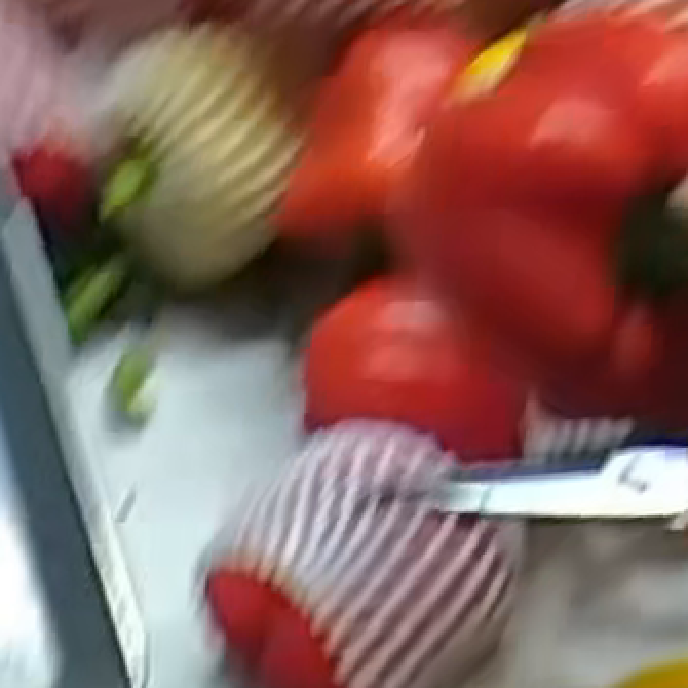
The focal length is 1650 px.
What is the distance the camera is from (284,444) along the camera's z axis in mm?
666

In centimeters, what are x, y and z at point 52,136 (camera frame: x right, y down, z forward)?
(-10.9, -7.7, 64.0)

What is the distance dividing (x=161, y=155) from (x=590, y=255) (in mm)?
284

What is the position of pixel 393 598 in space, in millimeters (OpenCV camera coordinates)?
(16, 84, 537)

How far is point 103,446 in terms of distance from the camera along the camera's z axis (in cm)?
65.4

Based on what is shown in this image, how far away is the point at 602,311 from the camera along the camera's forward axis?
40.3 cm

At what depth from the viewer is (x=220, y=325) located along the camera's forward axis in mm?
688

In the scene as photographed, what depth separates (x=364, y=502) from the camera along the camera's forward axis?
0.548 m

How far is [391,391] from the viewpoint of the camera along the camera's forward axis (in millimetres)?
589

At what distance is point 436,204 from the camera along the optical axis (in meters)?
0.397

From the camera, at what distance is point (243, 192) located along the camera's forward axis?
650 millimetres

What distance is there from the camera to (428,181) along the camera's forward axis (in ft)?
1.304

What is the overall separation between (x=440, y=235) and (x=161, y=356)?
0.956ft

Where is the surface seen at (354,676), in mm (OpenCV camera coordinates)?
(3, 108, 532)
